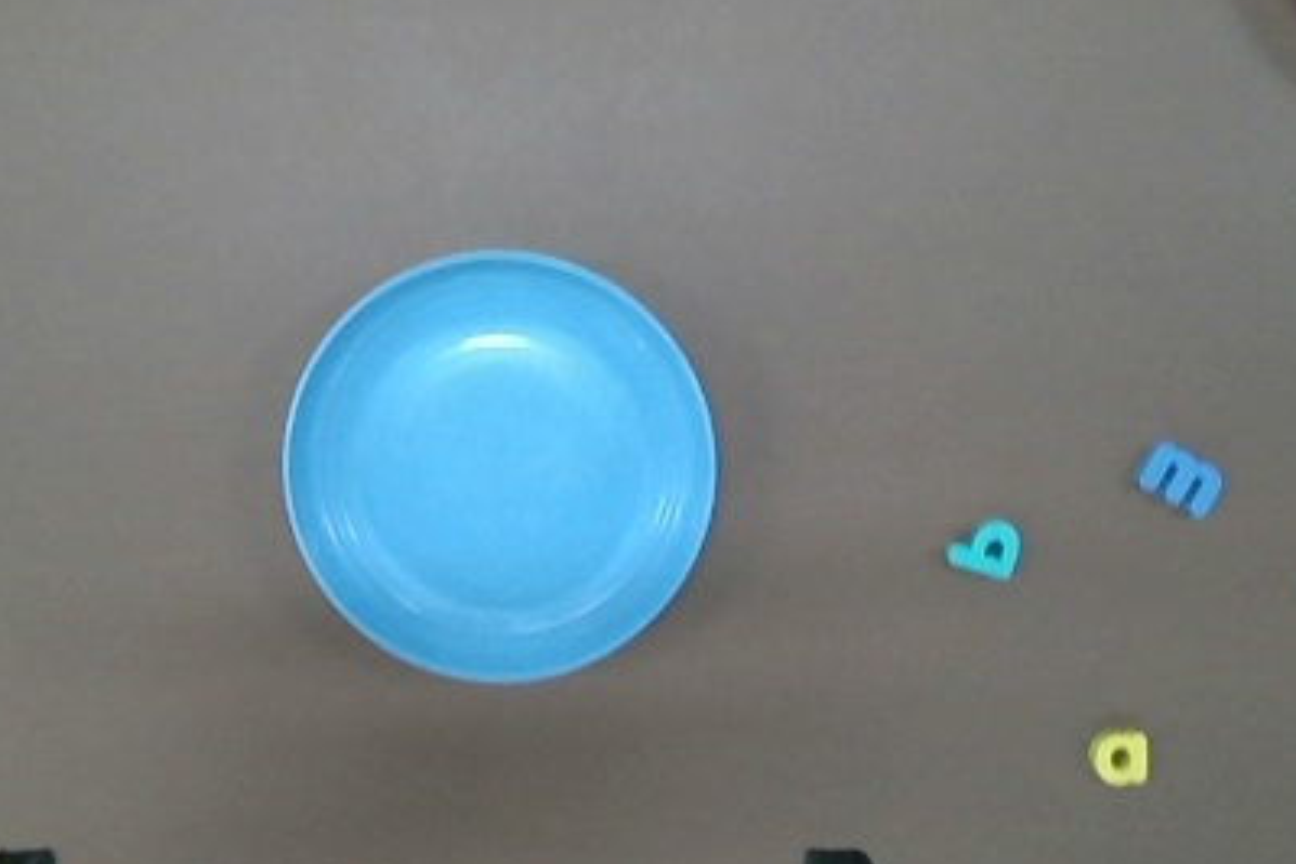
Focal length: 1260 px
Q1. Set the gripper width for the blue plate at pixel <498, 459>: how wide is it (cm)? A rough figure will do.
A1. 20 cm

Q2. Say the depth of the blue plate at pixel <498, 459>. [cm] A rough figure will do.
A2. 59 cm

